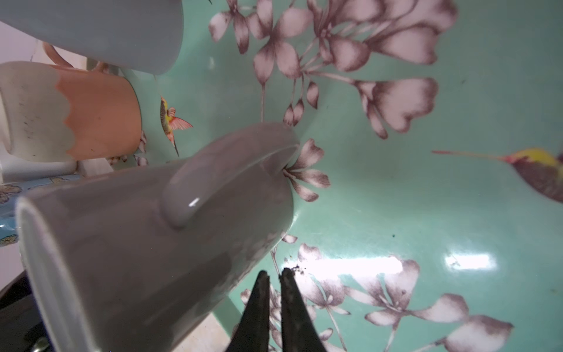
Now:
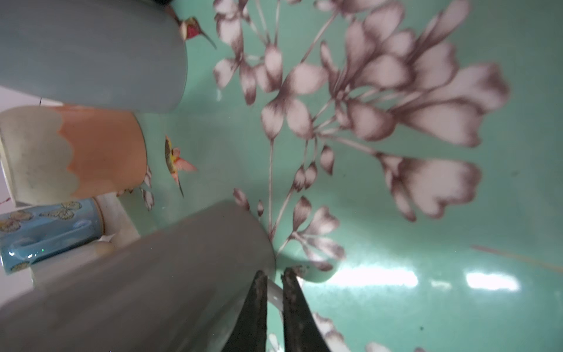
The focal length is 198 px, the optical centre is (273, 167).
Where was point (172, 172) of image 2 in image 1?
[168, 132]
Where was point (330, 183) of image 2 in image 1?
[316, 117]
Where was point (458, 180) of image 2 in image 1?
[420, 95]
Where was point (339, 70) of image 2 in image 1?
[322, 10]
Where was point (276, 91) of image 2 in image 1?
[267, 37]
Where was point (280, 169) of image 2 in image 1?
[271, 111]
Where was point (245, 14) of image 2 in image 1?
out of view
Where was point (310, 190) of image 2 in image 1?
[298, 126]
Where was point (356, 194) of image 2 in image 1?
[337, 123]
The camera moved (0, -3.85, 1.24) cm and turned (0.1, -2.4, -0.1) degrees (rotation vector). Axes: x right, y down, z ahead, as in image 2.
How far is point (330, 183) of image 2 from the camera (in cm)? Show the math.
Same point in image 1: (316, 117)
Lens distortion: small
With the camera's turn undone = (316, 117) rotated by (-0.1, 2.4, 0.1) degrees = (325, 117)
Parallax in y = 117 - 183 = -66 px
Pixels from centre = 117 - 167 = -50 px
Depth = (focal length * move down - pixels from centre * move ahead) / parallax = (198 * (-3.85) - (-50) * 1.24) / (-66) = (-762.3 - (-62)) / (-66) = -700.3 / (-66) = 10.6 cm
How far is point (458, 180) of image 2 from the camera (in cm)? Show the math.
Same point in image 1: (420, 95)
Lens distortion: small
With the camera's turn undone = (420, 95) rotated by (-0.1, 2.4, 0.1) degrees = (433, 93)
Parallax in y = 93 - 180 = -87 px
Pixels from centre = 93 - 167 = -74 px
Depth = (focal length * move down - pixels from centre * move ahead) / parallax = (198 * (-3.85) - (-74) * 1.24) / (-87) = (-762.3 - (-91.76)) / (-87) = -670.54 / (-87) = 7.7 cm
